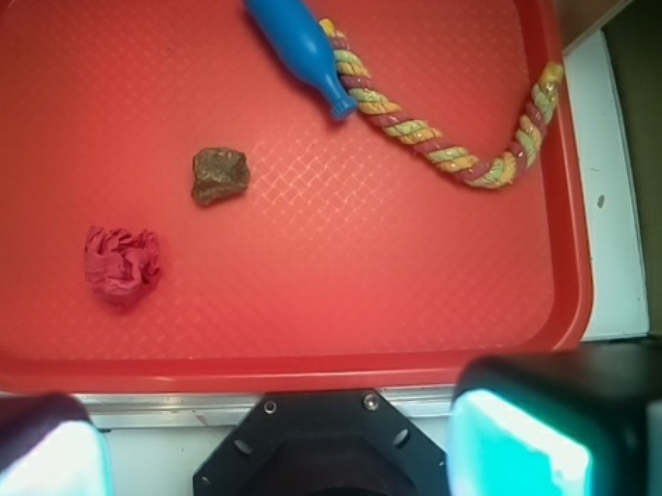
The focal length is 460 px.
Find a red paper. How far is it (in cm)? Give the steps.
Location: (122, 263)
Opposite edges: (122, 228), (122, 306)
Size in the image = 306 - 228 = 78 px
Real size ≈ 4.6 cm
Depth = focal length · real size / size in the image = 460 · 4.6 / 78 = 27.1 cm
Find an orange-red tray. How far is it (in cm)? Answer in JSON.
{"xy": [418, 275], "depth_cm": 29.5}
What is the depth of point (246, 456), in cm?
25.3
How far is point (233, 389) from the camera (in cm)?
27.0
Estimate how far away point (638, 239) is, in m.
0.304
